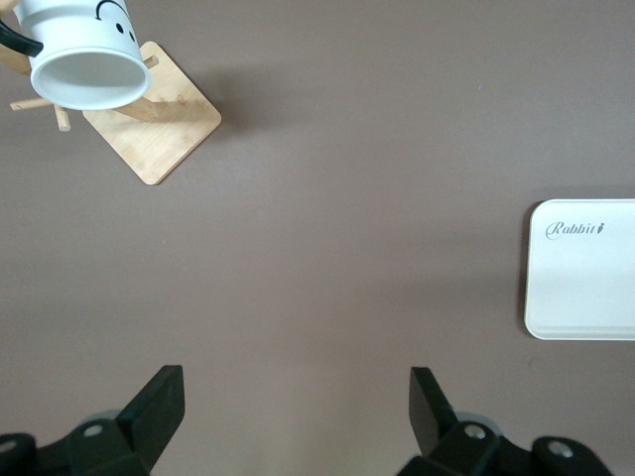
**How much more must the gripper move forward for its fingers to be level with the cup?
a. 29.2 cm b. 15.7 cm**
b. 15.7 cm

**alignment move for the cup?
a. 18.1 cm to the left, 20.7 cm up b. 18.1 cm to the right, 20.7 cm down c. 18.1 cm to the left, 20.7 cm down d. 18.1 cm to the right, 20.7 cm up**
a. 18.1 cm to the left, 20.7 cm up

